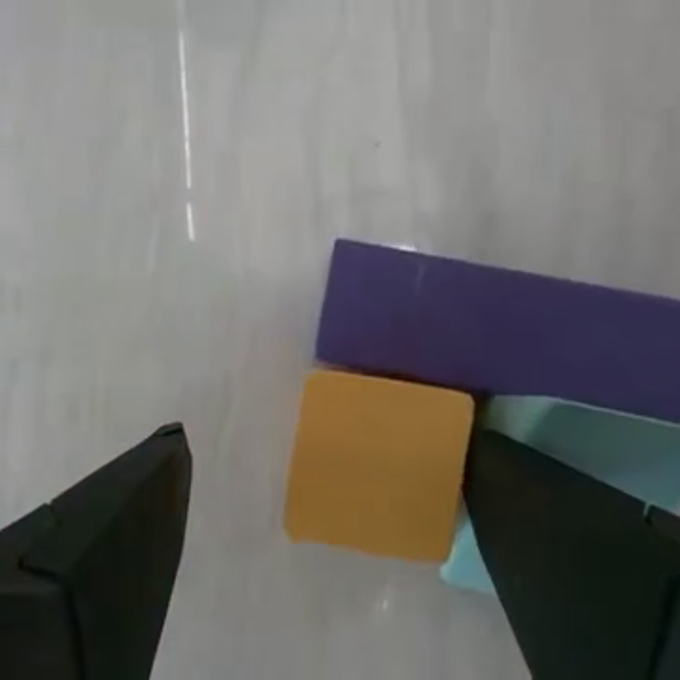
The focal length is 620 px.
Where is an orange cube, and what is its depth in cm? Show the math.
Location: (380, 463)
Edges: (364, 552), (392, 380)
Size in pixels = √((392 − 364)² + (552 − 380)²) = 174 px
Real size ≈ 3.1 cm
Distance = focal length × real size ÷ size in pixels = 620 × 3.1 ÷ 174 = 11.0 cm
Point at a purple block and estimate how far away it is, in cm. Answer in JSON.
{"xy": [524, 329], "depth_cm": 11.7}
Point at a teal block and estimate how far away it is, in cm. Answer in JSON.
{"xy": [599, 454], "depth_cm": 10.9}
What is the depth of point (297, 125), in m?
0.14
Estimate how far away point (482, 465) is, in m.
0.10
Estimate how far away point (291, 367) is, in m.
0.14
